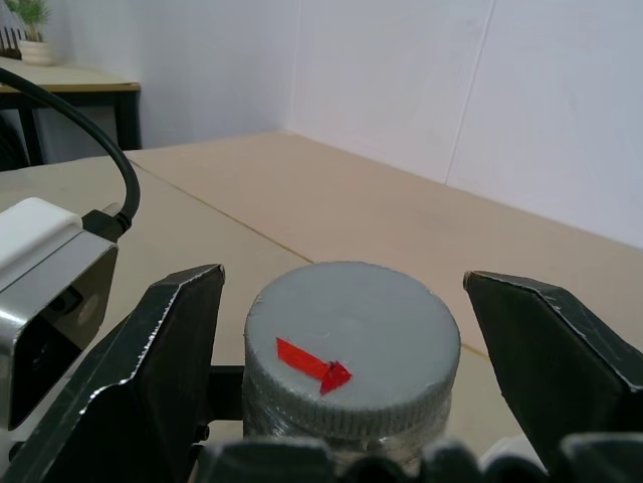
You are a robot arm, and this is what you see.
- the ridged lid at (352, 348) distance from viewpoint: 8 cm.
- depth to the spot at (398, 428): 7 cm.
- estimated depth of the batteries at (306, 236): Not in the image.
